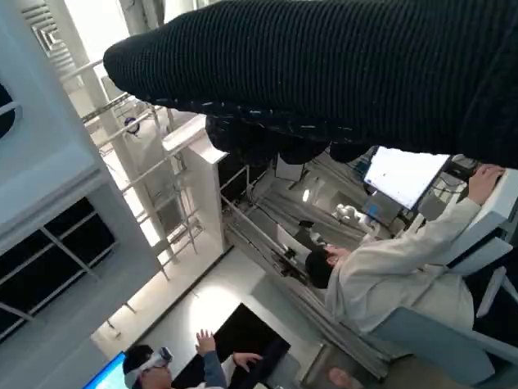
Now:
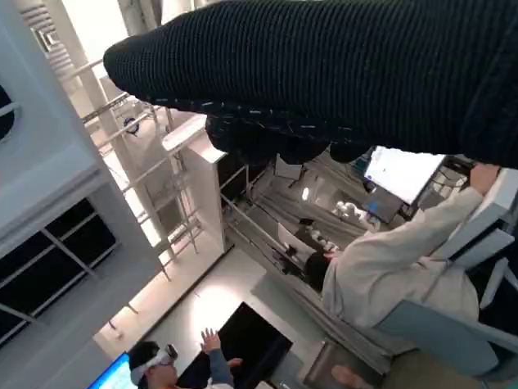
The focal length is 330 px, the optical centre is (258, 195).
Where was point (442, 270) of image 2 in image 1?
[438, 277]
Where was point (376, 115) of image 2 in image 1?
on the gripper
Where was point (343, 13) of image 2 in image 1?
on the gripper
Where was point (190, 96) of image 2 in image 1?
on the gripper
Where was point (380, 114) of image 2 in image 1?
on the gripper
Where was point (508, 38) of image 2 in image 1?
on the gripper
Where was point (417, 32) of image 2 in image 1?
on the gripper
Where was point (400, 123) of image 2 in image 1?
on the gripper
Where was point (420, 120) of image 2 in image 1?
on the gripper
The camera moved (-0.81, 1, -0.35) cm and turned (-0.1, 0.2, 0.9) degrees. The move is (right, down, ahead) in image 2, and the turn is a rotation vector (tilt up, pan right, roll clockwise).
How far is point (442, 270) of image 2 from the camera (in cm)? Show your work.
Match in image 1: (438, 277)
Lens distortion: small
Corrected for the turn = (438, 277) rotated by (0.1, -0.2, -0.9) degrees = (438, 273)
Shift in x = 438 - 442 = -4 px, too small to triangulate
Estimated depth ≈ 114.3 cm
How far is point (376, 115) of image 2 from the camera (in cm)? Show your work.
Match in image 1: it moves with the camera, so can't triangulate
Estimated depth ≈ 6.1 cm
